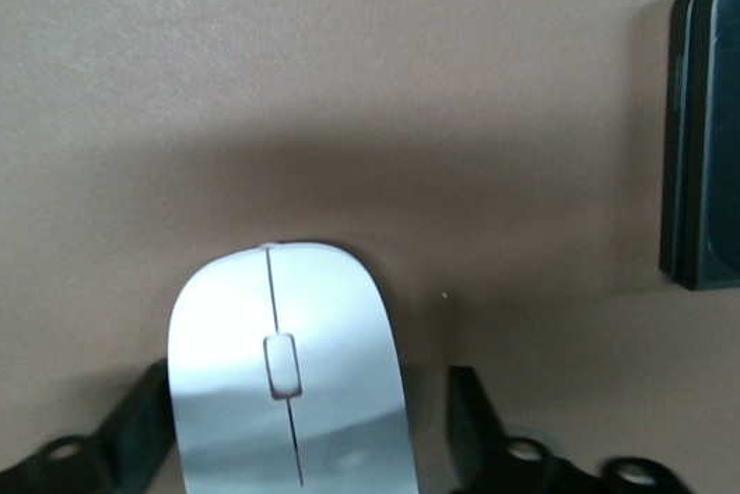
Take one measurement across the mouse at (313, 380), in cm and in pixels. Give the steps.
True size ~ 5.6 cm
Edge pixels: (171, 401), (399, 368)
Size in pixels = sqrt((399 - 171)**2 + (401 - 368)**2) = 230 px
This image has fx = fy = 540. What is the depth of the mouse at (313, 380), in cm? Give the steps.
Distance = focal length * true size / size in pixels = 540 * 5.6 / 230 = 13.1 cm
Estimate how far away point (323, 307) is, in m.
0.13
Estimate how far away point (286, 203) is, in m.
0.14
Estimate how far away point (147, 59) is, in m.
0.13
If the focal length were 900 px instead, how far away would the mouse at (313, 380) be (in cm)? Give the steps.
Distance = focal length * true size / size in pixels = 900 * 5.6 / 230 = 21.9 cm
